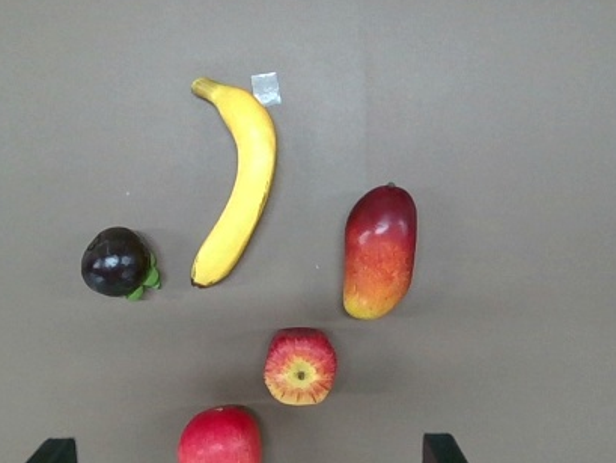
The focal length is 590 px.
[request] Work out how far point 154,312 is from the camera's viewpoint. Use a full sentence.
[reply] The camera sees point 154,312 at a depth of 56.0 cm.
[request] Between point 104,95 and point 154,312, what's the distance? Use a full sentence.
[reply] Measured in 3D, the distance from point 104,95 to point 154,312 is 21.1 cm.
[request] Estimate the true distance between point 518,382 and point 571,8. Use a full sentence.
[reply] Going straight from point 518,382 to point 571,8 covers 35.2 cm.
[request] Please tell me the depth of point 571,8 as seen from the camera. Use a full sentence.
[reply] Judging by eye, point 571,8 is 53.5 cm from the camera.
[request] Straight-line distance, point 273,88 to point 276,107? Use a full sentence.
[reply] Measured point to point, point 273,88 and point 276,107 are 1.8 cm apart.
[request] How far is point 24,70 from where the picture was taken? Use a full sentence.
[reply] In camera coordinates, point 24,70 has a depth of 53.7 cm.
